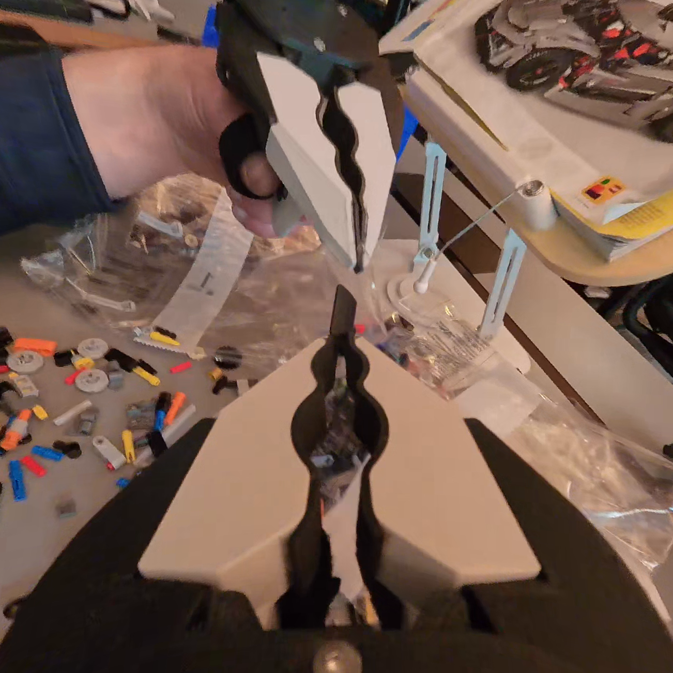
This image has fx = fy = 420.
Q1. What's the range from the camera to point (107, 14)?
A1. Its depth is about 72.4 cm.

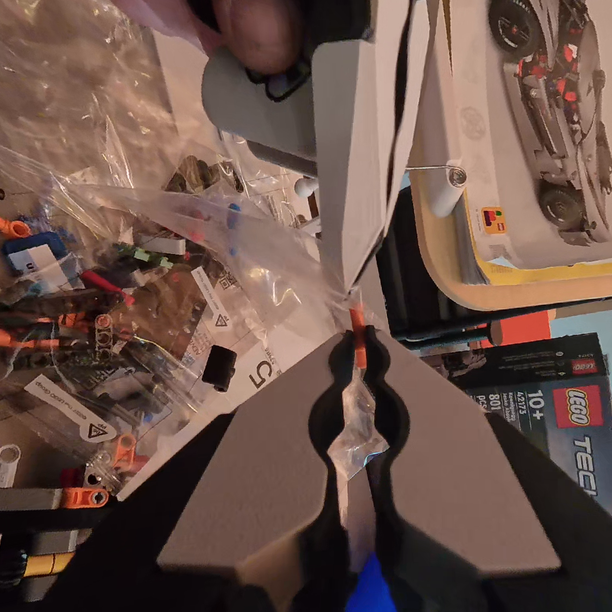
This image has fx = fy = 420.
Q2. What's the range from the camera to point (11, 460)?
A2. Its depth is about 17.0 cm.

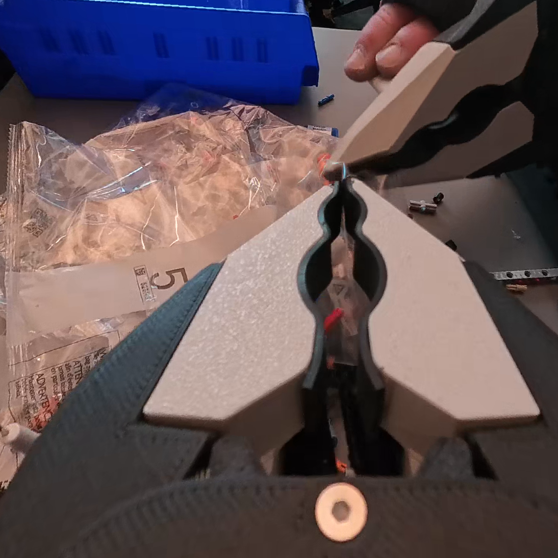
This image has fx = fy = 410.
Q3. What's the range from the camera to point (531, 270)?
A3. Its depth is about 31.5 cm.

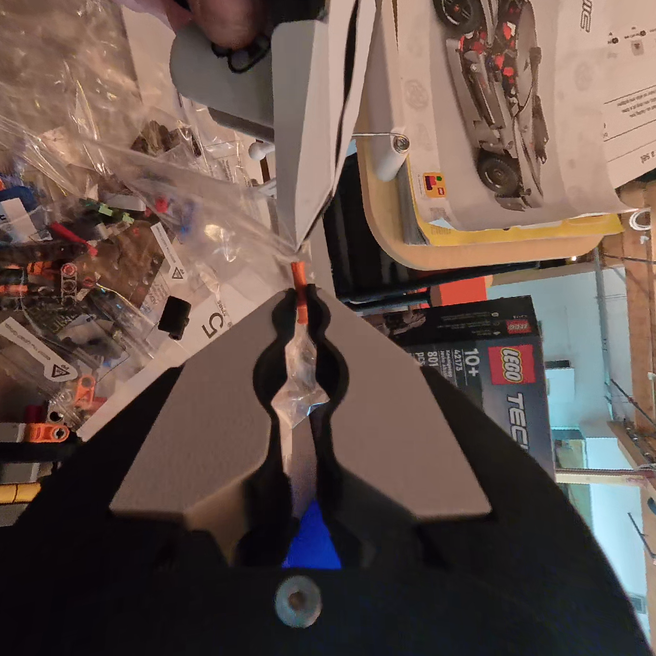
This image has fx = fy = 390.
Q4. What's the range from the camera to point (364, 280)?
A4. Its depth is about 133.5 cm.

